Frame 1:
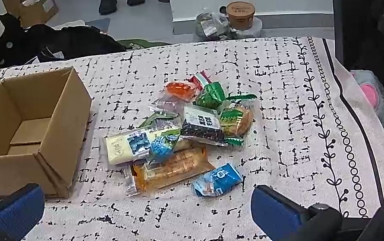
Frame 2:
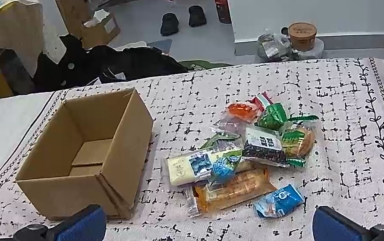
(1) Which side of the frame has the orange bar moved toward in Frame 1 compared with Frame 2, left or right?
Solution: Left
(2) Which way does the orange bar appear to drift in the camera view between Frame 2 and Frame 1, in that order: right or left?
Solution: Left
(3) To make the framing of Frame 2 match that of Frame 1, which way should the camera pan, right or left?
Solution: Right
